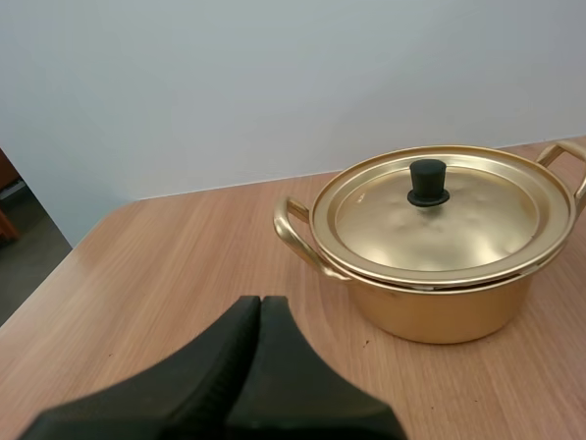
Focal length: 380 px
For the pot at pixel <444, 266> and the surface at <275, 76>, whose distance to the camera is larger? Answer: the surface at <275, 76>
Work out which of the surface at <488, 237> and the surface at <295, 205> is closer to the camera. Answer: the surface at <488, 237>
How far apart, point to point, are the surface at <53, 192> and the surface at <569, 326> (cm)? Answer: 61.2 centimeters
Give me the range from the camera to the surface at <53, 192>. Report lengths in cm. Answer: 54.7 centimeters
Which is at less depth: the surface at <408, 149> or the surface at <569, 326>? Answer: the surface at <569, 326>
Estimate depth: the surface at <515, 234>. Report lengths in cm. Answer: 22.3 centimeters
